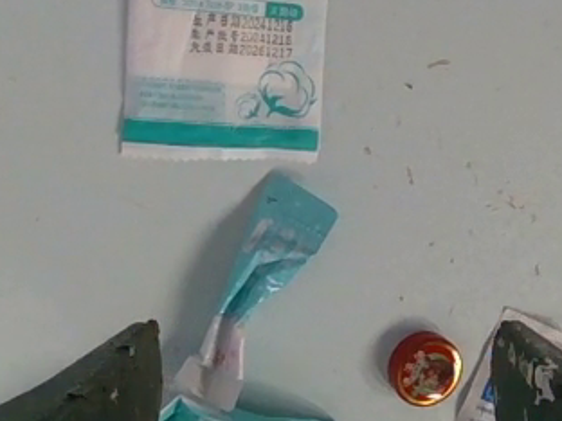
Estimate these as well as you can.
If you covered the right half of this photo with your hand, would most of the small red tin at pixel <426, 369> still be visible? no
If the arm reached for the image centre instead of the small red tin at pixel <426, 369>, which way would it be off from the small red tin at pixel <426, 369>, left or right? left
